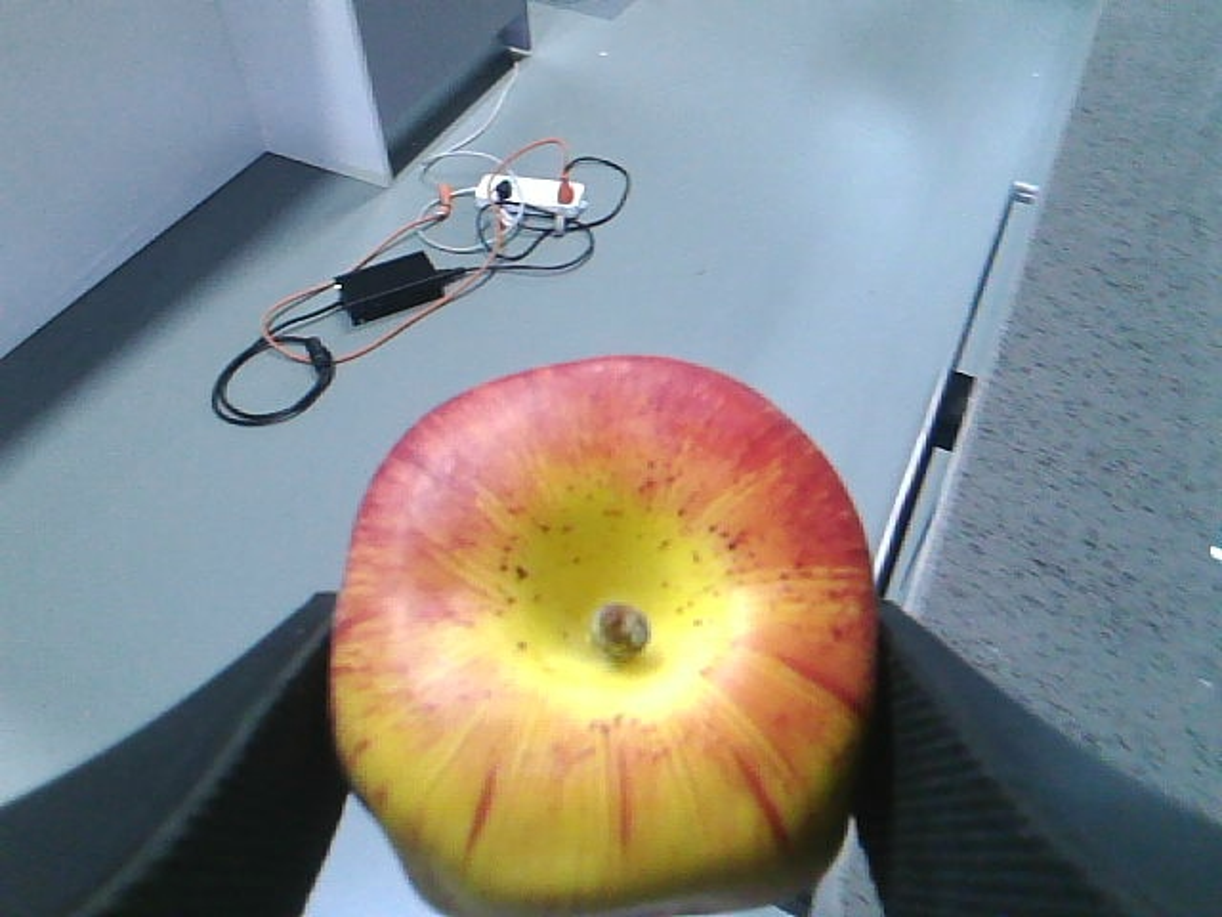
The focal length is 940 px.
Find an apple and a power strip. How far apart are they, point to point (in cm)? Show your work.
Apple: pixel (604, 644), depth ~ 10.2 cm
Power strip: pixel (499, 190), depth ~ 191.0 cm
Offset across the image ~ 55.4 cm
Depth offset = 191.0 - 10.2 = 180.8 cm
Straight-line distance = sqrt(offset across the image**2 + depth offset**2) = sqrt(55.4**2 + 180.8**2) = 189.1 cm
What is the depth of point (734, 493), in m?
0.108
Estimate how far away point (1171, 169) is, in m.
0.535
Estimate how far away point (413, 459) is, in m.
0.109
